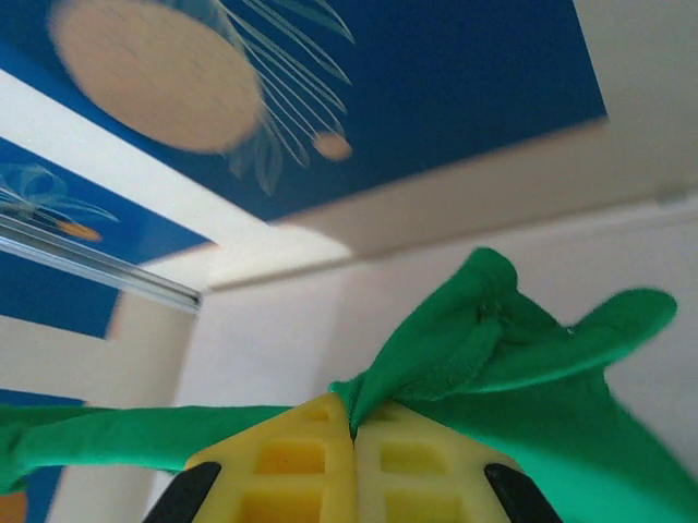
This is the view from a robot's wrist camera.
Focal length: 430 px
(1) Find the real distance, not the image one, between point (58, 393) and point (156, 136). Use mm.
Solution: Just about 535 millimetres.
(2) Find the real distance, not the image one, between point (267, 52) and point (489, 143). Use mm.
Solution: Just about 209 millimetres.
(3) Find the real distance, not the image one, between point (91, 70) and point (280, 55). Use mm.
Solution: Just about 173 millimetres.
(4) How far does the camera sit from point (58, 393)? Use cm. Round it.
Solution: 72 centimetres or so.
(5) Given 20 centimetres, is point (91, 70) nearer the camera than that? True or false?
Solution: False.
